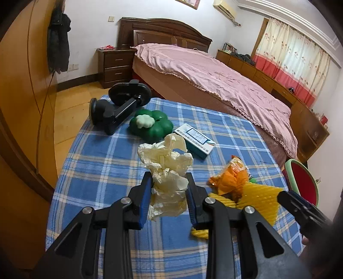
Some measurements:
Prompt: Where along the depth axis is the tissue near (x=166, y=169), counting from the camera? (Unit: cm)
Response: 10.4 centimetres

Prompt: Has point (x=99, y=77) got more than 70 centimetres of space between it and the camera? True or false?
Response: True

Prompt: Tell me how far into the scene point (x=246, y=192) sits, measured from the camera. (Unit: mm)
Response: 185 millimetres

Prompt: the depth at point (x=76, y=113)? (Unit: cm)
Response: 107.0 centimetres

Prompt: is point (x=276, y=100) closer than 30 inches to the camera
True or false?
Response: False

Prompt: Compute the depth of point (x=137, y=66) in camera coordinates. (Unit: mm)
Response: 1377 millimetres

